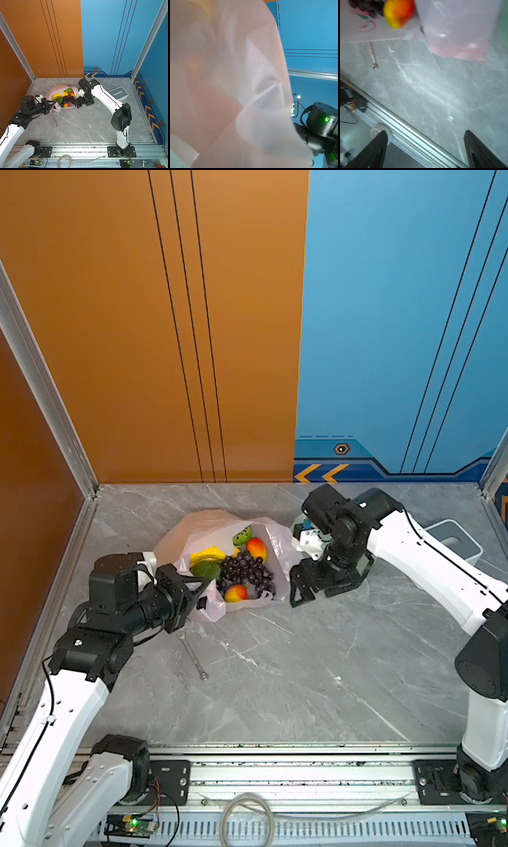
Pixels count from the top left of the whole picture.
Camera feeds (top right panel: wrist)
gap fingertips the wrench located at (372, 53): 0.296 m
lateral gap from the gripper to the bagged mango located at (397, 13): 0.054 m to the left
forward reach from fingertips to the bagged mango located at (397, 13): 0.159 m
